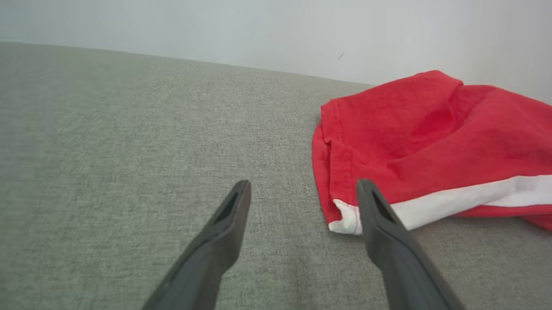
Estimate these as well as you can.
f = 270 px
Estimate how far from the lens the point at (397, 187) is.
Approx. 0.181 metres.

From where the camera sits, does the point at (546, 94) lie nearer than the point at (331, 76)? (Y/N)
N.

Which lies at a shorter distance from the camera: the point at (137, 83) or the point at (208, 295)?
The point at (208, 295).

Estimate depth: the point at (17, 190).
Approx. 0.148 metres.

